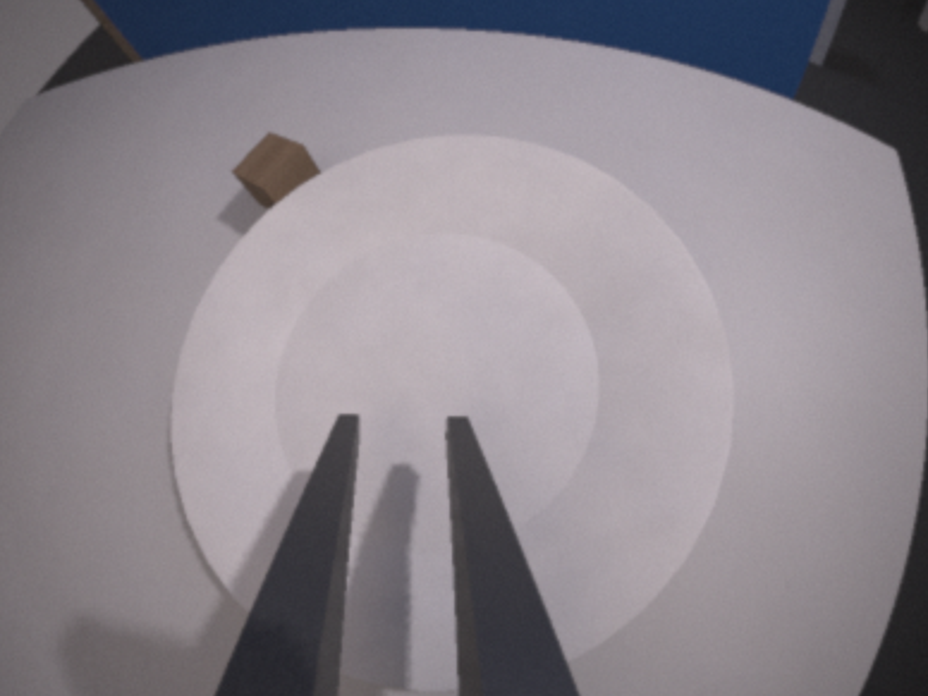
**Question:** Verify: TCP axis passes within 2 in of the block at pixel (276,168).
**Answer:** No.

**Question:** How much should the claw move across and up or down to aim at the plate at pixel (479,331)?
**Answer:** Adjust 1.2 in to the right and 0.2 in up.

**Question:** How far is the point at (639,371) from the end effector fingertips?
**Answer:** Roughly 3.6 in.

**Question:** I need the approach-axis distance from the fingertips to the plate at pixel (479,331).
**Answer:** It's 2.0 in.

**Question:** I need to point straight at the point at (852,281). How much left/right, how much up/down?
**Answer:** Slide 8.6 in to the right and 1.8 in up.

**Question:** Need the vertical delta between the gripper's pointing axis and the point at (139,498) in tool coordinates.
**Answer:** Approximately 3.1 in down.

